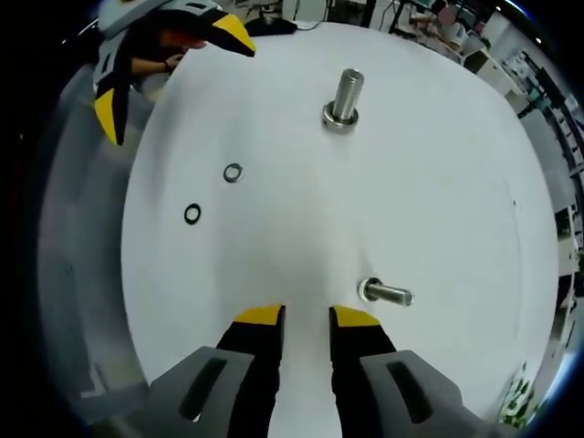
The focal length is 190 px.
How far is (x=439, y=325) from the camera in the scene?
13.6 cm

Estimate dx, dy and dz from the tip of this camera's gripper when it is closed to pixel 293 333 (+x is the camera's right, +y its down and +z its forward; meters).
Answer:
(-0.008, 0.025, 0.009)

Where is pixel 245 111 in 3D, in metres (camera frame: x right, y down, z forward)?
(-0.059, -0.121, 0.180)

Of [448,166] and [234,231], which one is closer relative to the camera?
[234,231]

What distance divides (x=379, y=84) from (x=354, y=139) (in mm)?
127

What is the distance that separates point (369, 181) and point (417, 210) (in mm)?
57

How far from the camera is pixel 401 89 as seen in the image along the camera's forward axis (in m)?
0.205

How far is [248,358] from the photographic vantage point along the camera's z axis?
0.187ft

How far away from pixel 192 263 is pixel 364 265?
0.469 ft

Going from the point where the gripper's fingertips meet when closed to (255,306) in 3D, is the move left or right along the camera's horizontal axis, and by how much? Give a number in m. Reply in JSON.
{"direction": "left", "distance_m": 0.038}

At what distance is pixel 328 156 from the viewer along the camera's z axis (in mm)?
170

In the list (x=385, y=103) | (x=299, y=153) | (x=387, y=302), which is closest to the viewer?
(x=387, y=302)

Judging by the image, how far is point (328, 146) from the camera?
0.172 metres

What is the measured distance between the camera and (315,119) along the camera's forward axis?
0.589 ft

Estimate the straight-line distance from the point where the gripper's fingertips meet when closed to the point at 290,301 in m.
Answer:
0.019

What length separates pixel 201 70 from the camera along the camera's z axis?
203 mm

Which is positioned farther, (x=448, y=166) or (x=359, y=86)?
(x=448, y=166)

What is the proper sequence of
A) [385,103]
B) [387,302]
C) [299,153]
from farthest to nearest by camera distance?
1. [385,103]
2. [299,153]
3. [387,302]

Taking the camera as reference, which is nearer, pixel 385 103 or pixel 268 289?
pixel 268 289

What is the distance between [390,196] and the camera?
0.536ft

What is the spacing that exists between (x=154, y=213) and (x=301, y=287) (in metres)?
0.156

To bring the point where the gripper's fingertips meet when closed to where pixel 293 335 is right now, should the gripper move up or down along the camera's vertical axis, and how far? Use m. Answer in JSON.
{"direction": "down", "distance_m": 0.027}

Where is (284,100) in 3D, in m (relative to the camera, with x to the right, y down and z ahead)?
(-0.016, -0.137, 0.185)

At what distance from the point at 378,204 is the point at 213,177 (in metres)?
0.150

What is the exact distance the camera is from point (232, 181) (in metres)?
0.161

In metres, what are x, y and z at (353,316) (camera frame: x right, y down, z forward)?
(0.028, 0.047, 0.088)

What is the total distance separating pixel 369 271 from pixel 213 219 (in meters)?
0.136
